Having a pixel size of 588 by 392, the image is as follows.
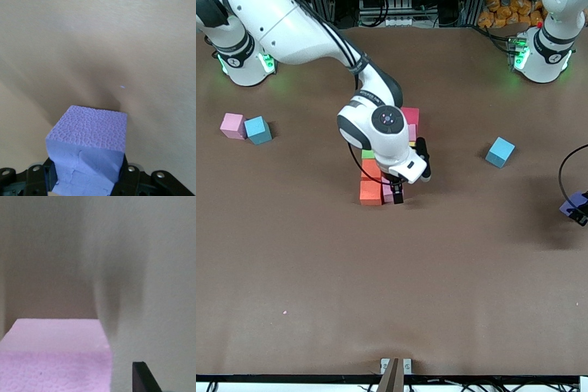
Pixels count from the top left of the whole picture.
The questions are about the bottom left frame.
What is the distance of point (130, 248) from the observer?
0.19 metres

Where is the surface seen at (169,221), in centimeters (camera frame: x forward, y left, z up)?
(18.9, -5.2, 5.3)

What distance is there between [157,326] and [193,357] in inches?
1.50

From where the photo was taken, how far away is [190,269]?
0.645ft

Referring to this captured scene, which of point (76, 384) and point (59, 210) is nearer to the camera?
point (76, 384)

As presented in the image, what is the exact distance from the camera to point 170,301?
199 millimetres

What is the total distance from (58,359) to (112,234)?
0.10m

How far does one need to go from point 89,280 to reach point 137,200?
68 millimetres

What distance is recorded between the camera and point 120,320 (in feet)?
0.65

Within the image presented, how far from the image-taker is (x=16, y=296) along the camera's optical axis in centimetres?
18.4

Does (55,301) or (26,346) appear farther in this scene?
(55,301)

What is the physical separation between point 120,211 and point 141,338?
0.10 meters

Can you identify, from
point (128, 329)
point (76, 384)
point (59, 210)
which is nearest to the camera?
point (76, 384)

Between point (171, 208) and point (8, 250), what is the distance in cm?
12.3

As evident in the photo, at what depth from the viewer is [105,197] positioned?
0.18 meters

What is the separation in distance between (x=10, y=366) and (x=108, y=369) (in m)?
0.05

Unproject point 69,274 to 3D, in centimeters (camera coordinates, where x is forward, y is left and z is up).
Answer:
(18.6, 2.1, 1.4)

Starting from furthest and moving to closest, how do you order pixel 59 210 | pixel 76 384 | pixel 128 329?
1. pixel 128 329
2. pixel 59 210
3. pixel 76 384

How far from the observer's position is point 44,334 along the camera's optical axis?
6.13 inches

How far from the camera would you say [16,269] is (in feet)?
0.59

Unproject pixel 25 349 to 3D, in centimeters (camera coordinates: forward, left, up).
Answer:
(12.8, 3.6, -2.8)

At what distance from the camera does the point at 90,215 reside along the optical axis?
0.18 meters

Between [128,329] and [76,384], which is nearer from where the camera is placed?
[76,384]
